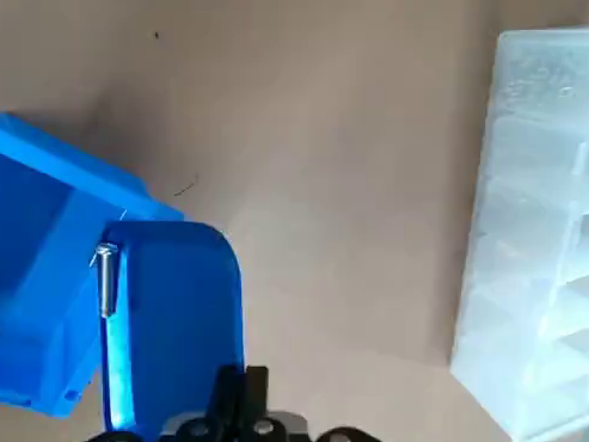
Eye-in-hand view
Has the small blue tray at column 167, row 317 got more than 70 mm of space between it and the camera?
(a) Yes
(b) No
a
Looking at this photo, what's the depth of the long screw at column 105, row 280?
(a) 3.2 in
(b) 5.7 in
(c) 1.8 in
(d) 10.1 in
b
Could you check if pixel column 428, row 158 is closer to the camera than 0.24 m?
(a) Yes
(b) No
b
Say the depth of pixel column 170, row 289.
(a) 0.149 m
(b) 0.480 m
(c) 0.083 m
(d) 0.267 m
a
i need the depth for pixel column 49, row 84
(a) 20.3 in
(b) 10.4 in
b
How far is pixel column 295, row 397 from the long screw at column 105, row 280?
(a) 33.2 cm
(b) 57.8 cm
a
